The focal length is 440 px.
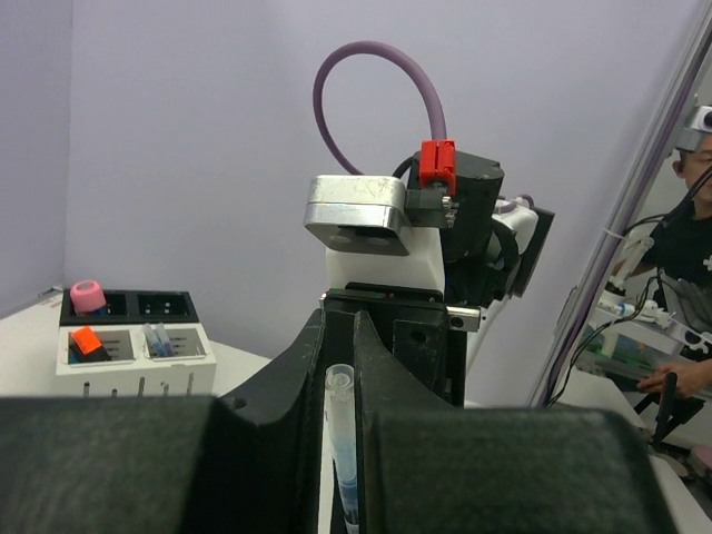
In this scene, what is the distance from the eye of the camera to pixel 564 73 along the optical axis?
70.0 cm

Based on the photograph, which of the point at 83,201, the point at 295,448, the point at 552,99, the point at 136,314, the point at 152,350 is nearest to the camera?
the point at 295,448

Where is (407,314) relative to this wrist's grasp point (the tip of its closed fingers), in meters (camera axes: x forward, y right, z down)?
(0.049, 0.029, -0.004)

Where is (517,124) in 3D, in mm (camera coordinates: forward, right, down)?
(732, 263, -248)

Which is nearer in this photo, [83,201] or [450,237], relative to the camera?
[450,237]

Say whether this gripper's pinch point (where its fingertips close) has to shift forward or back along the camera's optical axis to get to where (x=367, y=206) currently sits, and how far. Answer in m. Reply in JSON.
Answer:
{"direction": "forward", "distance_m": 0.029}

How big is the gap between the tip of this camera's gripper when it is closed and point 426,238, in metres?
0.077

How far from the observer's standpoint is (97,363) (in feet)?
1.762

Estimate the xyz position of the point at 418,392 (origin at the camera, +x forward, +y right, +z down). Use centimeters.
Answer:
(8.4, 1.1, 2.4)

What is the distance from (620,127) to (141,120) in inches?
33.92

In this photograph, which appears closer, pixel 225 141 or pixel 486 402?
pixel 225 141

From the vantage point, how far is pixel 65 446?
0.032m

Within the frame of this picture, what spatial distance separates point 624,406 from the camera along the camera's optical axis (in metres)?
1.082

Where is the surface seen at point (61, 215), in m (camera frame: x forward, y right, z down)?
(0.896, -0.629, -0.115)

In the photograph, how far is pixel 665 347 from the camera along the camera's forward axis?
30.24 inches

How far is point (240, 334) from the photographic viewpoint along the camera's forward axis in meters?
0.926

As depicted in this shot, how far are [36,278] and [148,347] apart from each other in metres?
0.457

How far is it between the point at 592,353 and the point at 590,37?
0.949 metres

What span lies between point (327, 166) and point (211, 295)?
36.9 centimetres

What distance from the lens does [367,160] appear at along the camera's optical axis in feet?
2.581

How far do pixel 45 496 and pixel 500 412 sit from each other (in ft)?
0.110

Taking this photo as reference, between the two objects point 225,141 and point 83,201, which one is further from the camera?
point 83,201

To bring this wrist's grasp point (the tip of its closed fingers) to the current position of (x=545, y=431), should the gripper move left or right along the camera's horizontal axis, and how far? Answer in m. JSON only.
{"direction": "right", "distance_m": 0.022}

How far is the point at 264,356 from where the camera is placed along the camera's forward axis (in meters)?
0.932

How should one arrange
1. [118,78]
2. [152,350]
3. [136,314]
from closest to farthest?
1. [152,350]
2. [136,314]
3. [118,78]

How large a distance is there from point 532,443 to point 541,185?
799 mm

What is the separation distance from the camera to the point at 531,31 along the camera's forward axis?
27.18 inches
